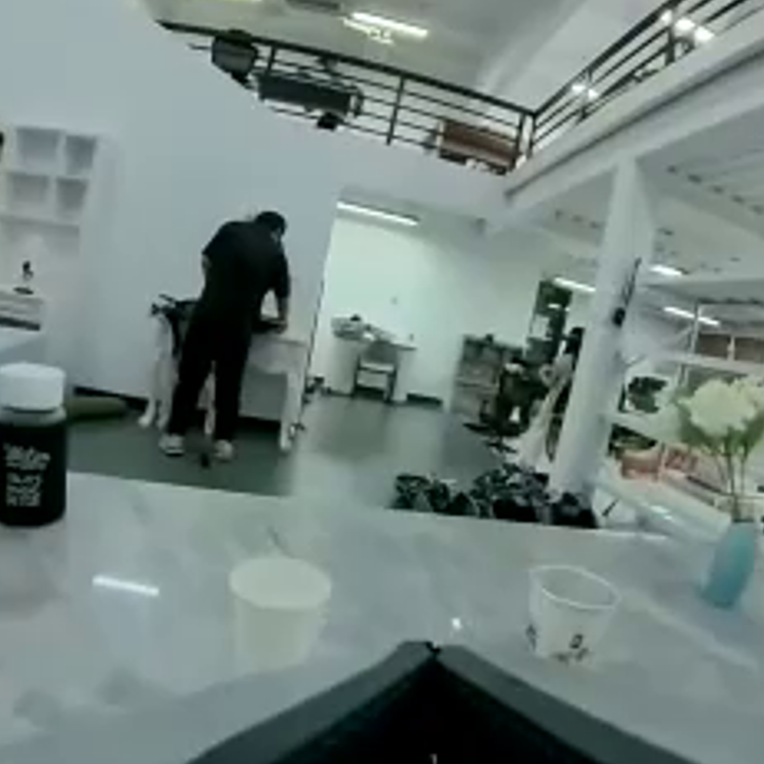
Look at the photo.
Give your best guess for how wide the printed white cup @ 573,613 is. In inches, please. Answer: Roughly 2.6 inches.
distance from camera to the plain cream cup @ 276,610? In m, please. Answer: Roughly 0.313 metres.
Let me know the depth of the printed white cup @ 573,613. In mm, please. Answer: Roughly 371 millimetres.
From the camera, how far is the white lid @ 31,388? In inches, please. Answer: Roughly 16.4 inches.
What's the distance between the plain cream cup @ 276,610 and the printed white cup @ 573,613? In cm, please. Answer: Roughly 22.5 centimetres.
